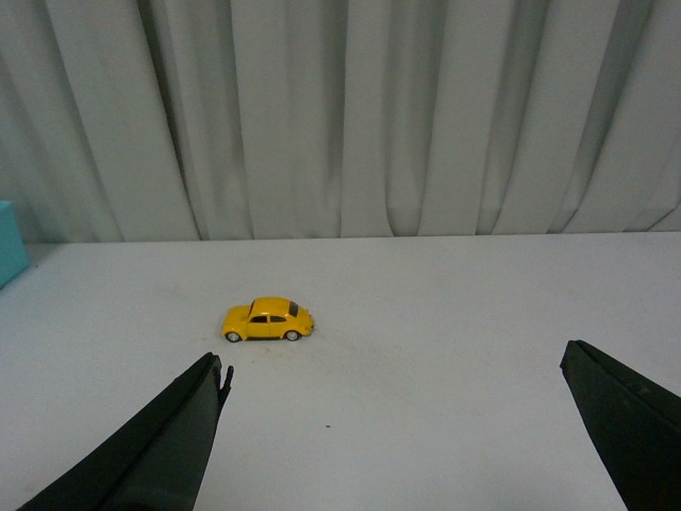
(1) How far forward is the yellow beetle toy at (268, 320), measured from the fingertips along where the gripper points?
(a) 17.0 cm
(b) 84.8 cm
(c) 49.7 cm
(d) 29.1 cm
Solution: d
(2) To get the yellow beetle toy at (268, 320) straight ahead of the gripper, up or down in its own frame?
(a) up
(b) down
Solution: b
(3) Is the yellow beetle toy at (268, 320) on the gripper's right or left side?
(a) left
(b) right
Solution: a
